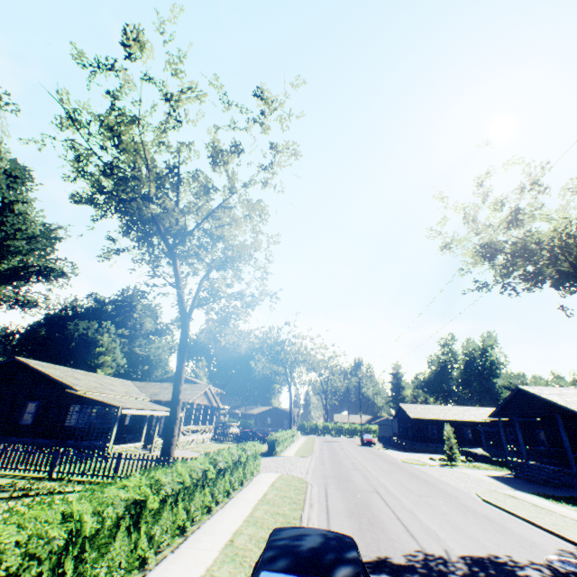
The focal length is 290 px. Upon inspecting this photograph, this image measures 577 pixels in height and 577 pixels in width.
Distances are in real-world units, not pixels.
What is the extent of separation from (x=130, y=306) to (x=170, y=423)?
193 ft

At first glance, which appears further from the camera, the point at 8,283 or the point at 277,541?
the point at 8,283

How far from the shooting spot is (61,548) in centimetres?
436

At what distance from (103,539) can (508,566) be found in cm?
991

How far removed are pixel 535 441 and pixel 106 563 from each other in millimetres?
38703

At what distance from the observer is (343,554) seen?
4.00 meters

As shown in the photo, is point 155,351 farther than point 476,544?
Yes

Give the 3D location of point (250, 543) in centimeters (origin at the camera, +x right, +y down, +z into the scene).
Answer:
(-106, 704, 798)

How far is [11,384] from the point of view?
22.7 meters

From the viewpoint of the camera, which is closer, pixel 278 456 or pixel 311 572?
pixel 311 572

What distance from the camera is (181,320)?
58.6 ft

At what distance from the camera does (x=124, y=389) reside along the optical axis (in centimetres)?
2930

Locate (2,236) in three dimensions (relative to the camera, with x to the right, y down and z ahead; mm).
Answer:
(-35347, -6401, 35625)

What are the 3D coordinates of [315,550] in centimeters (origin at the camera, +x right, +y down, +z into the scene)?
(37, 363, 400)

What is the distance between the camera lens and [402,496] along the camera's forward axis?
14.6m

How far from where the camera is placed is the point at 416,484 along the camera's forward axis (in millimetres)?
17734

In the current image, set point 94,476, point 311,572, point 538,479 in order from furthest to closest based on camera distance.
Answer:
point 538,479 → point 94,476 → point 311,572

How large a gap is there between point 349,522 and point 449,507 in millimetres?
6006

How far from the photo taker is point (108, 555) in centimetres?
525

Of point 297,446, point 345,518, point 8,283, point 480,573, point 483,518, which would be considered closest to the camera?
point 480,573

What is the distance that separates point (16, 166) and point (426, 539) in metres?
51.1

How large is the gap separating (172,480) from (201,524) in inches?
119

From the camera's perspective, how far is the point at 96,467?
1477 centimetres
